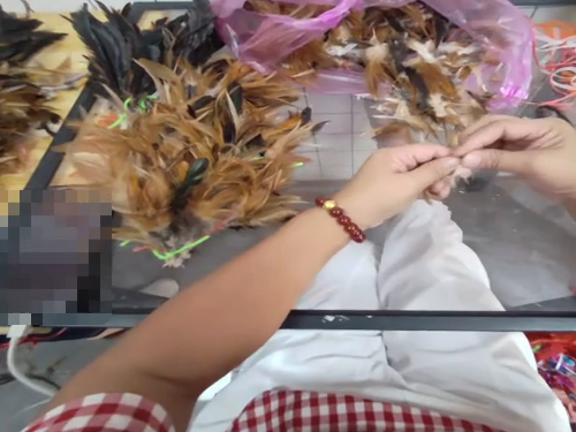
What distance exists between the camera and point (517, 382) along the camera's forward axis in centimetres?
38.2

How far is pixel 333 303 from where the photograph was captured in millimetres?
512

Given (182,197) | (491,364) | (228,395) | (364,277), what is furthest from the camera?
(364,277)

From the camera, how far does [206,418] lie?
0.445m

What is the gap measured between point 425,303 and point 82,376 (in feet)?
1.237

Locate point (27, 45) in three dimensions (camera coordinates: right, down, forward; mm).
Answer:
(-336, -297, 505)

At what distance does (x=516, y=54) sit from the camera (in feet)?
1.196

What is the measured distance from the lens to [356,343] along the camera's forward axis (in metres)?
0.476

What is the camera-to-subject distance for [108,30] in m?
0.417

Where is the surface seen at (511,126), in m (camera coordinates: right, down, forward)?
(0.167, -0.088, 0.245)

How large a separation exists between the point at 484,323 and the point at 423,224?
28.4 cm

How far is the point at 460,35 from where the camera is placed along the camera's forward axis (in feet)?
1.402

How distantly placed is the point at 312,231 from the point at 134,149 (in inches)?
8.59

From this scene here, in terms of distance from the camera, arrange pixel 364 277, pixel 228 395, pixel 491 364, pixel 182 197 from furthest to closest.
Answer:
pixel 364 277, pixel 228 395, pixel 491 364, pixel 182 197

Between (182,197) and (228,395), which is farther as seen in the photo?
(228,395)

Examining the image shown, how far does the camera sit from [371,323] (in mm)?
295

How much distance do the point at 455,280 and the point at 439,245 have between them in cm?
6.4

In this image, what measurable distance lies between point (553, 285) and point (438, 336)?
80.1 centimetres

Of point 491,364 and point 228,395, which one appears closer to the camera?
point 491,364

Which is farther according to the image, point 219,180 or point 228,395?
point 228,395

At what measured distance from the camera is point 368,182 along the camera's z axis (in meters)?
0.271

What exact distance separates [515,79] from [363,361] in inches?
18.58

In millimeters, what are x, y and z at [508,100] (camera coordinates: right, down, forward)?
(245, -170, 364)
